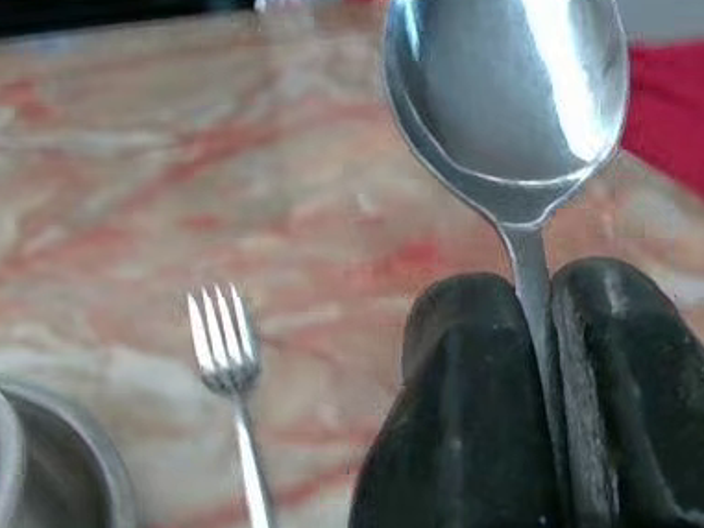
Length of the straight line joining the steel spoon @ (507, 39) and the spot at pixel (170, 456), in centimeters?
20.1

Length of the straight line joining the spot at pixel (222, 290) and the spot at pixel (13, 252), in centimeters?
13.0

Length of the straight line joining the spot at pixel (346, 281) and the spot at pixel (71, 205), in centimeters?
19.4

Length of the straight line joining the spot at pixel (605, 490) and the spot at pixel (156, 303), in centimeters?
31.5

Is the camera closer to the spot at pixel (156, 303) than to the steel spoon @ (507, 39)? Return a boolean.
False

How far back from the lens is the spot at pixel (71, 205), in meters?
0.456

